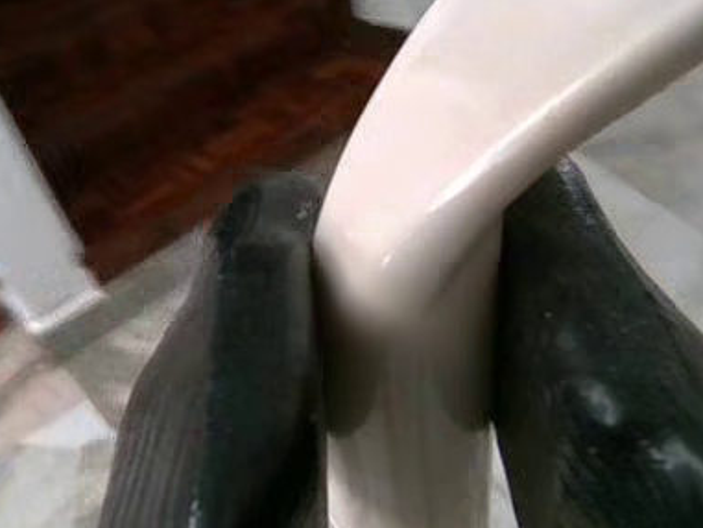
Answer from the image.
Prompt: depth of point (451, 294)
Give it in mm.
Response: 67 mm

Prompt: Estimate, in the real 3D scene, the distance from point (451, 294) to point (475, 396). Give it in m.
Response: 0.016 m

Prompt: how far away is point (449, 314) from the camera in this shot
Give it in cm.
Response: 6.8 cm

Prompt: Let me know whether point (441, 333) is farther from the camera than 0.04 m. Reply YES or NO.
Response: YES

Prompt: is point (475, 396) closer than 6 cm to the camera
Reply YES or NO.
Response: NO

